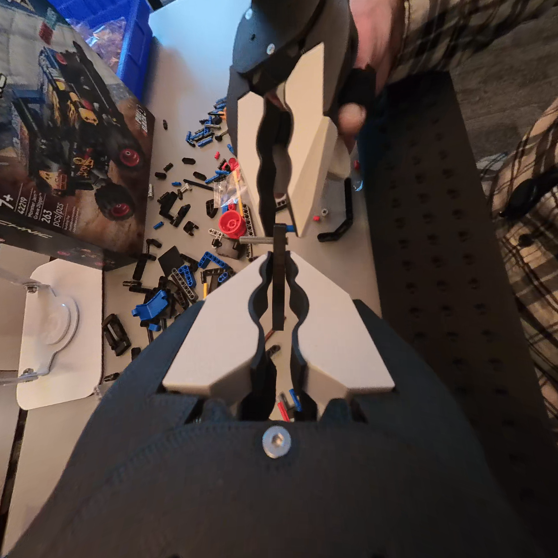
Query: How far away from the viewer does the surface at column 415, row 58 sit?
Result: Maybe 220 millimetres.
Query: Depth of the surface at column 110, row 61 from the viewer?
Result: 396 millimetres.
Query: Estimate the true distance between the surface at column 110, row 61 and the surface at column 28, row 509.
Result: Around 675 millimetres.
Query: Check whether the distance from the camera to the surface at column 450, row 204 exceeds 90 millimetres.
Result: yep
